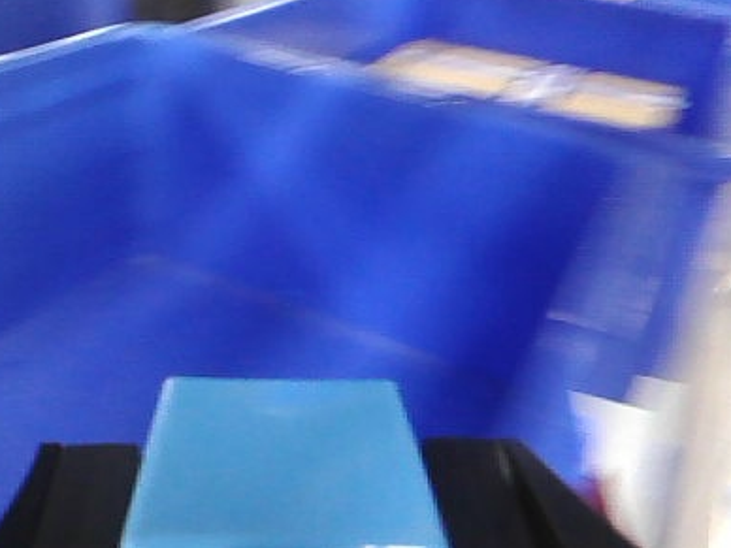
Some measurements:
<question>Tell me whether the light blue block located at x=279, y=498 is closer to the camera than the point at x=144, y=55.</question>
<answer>yep</answer>
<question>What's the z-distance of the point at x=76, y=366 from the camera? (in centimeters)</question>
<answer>51.1 centimeters</answer>
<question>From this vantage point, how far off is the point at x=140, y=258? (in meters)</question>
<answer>0.618 meters</answer>
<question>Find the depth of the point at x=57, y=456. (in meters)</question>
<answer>0.106 meters</answer>
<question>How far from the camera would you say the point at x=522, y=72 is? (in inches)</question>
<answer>35.1 inches</answer>
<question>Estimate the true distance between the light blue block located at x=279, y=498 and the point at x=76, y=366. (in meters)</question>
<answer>0.447 meters</answer>
